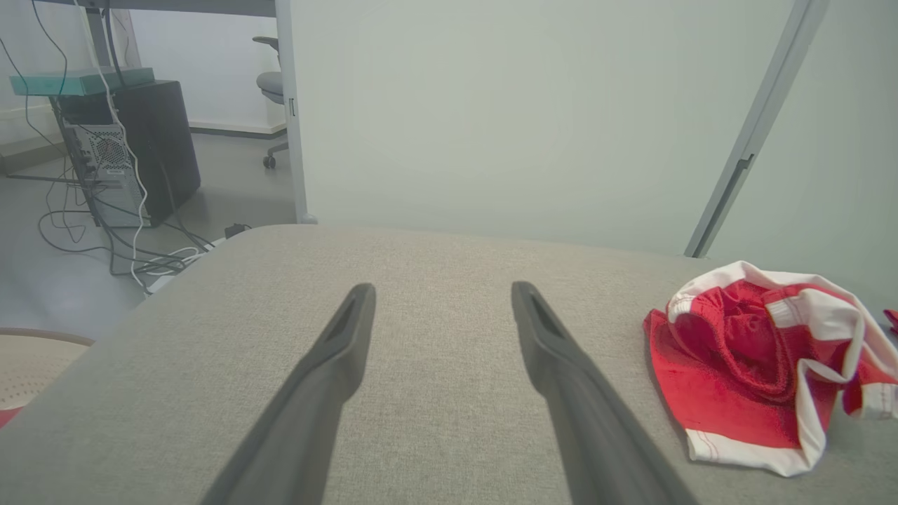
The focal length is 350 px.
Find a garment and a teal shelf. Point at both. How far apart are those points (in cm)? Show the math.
Garment: pixel (736, 378), depth ≈ 28.2 cm
Teal shelf: pixel (81, 81), depth ≈ 87.7 cm
Difference in the image plane ≈ 138.9 cm
Depth difference = 87.7 − 28.2 = 59.5 cm
Total distance = √(difference in the image plane² + depth difference²) = √(138.9² + 59.5²) = 151.1 cm
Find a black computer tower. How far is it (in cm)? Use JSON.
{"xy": [151, 146], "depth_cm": 121.0}
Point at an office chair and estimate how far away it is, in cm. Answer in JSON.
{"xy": [271, 88], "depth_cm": 179.5}
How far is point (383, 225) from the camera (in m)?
0.872
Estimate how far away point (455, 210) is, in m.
0.847
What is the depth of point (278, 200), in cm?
167.9
